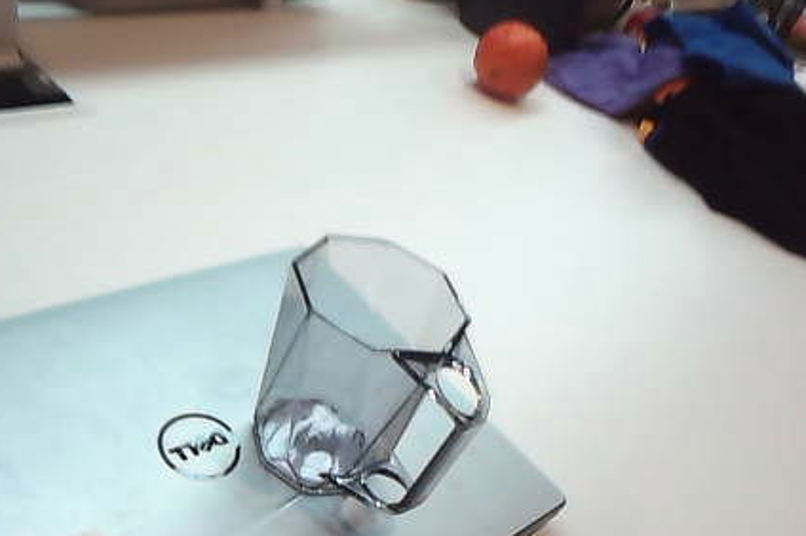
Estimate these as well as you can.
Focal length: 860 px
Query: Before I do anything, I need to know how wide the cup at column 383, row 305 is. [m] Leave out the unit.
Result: 0.099
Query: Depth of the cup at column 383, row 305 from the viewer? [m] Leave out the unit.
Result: 0.401
